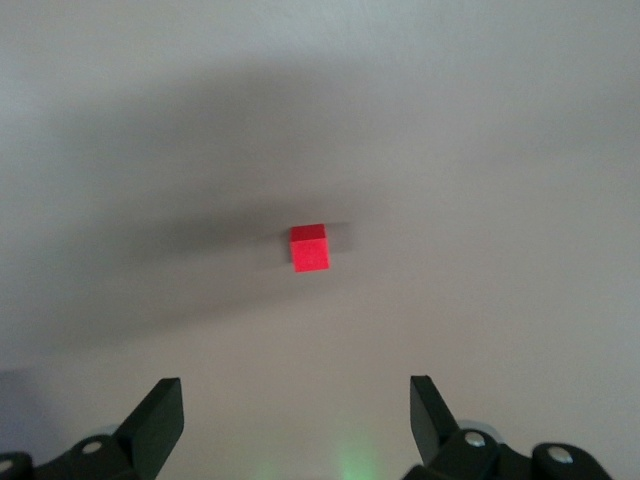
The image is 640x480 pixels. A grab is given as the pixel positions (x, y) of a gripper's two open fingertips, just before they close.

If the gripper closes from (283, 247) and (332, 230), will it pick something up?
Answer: Yes

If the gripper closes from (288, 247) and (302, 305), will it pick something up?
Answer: No

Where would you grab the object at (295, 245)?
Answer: [[282, 248], [337, 240]]

